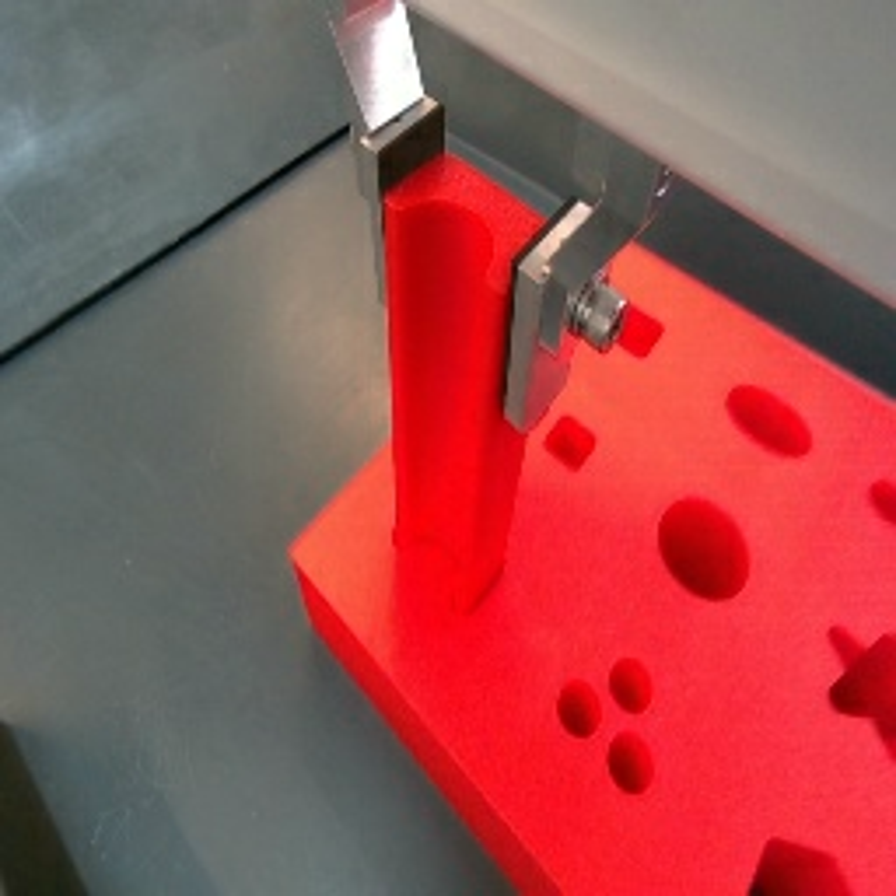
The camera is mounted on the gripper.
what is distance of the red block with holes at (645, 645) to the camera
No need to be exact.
Approx. 0.19 m
